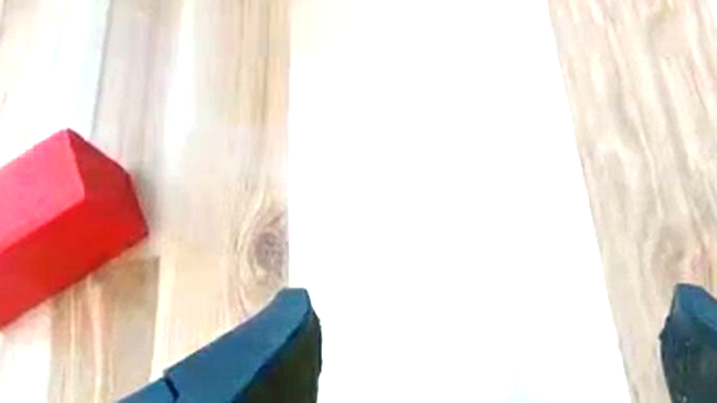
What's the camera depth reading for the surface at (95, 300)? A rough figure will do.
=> Approx. 22 cm
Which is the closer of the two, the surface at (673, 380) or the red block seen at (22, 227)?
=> The surface at (673, 380)
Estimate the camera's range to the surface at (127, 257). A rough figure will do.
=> Approx. 23 cm
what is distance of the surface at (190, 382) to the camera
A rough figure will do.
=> Approx. 7 cm
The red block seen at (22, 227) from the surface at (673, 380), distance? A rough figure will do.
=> Approx. 18 cm
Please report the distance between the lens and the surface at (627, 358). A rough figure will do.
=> Approx. 16 cm
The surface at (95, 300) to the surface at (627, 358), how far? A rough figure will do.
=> Approx. 16 cm
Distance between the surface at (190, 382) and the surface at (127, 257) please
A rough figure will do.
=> Approx. 16 cm
